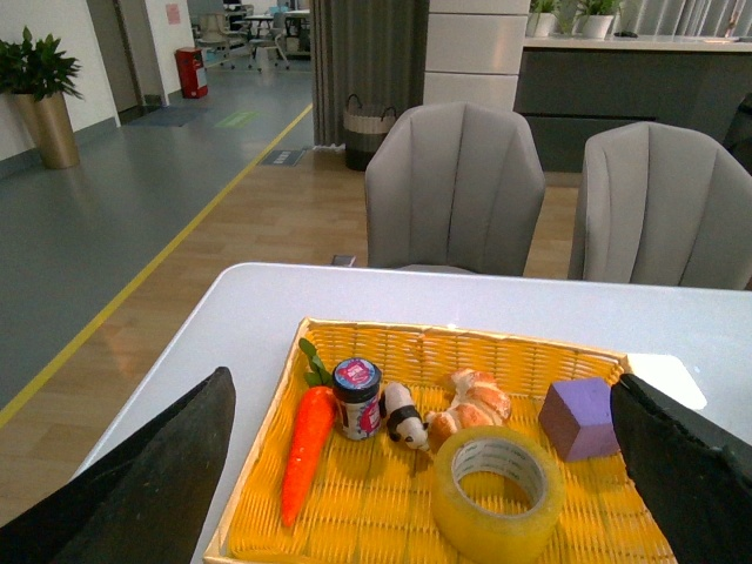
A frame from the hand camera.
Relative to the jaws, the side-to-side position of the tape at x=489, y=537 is 8 centimetres right.
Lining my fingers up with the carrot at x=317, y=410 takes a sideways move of 7 centimetres left.
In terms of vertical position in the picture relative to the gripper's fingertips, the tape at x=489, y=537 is further down.
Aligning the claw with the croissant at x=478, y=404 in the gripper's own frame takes 10 centimetres right and 28 centimetres down.
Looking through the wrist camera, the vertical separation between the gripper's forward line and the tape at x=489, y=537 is 29 centimetres down.
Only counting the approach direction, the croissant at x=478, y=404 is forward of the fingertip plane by 28 centimetres.
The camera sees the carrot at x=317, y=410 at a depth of 48 centimetres.
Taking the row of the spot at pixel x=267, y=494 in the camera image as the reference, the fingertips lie above it.
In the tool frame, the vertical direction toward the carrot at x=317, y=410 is down.
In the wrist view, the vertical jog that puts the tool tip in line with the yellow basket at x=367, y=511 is 33 centimetres down.
